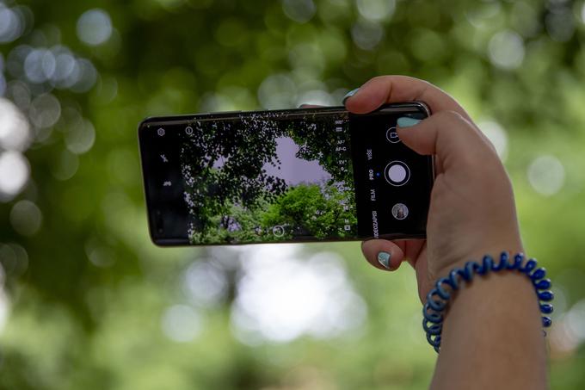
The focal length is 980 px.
Prompt: What does the black smartphone @ 283,176 measure lengthwise?
Response: Estimated 17.2cm.

Prompt: Can the hand, opened 4cm, get around the black smartphone @ 283,176?
Response: No

Prompt: Next, the distance between the black smartphone @ 283,176 and the blue beaded bracelet @ 481,269.
Response: It comes to 18.0cm.

Prompt: Does the blue beaded bracelet @ 481,269 stretch wider than 10cm?
Response: No

Prompt: what depth is the black smartphone @ 283,176 at
Response: Maybe 58.1cm.

